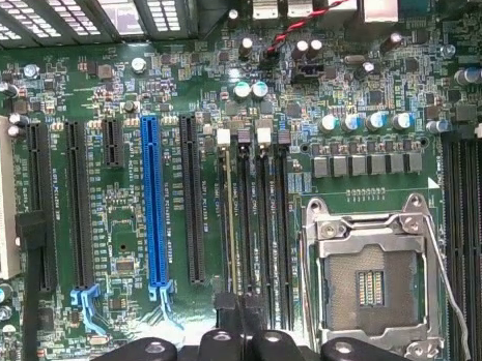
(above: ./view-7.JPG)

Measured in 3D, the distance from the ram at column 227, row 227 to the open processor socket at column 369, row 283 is 0.085 metres.
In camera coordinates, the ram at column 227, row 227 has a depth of 0.226 metres.
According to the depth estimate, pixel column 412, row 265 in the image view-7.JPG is 0.231 metres from the camera.
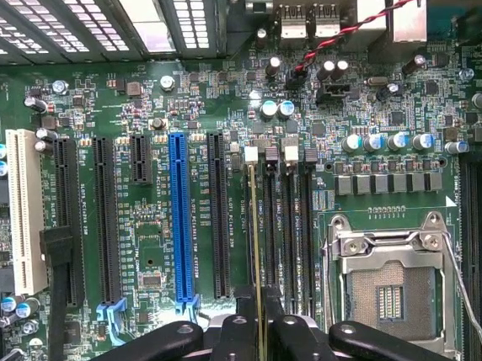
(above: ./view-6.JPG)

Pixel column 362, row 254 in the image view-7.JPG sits 0.229 metres from the camera.
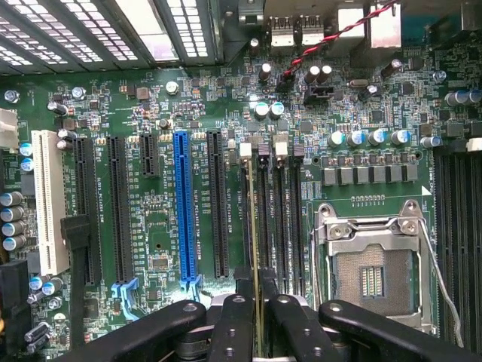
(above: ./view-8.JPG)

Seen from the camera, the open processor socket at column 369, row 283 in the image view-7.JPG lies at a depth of 0.231 metres.
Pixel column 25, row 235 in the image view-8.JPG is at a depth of 0.187 metres.
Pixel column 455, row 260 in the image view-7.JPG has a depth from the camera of 0.231 metres.
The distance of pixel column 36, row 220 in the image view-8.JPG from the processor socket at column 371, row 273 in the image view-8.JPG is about 0.217 metres.
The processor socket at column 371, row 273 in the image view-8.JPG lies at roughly 0.189 metres from the camera.
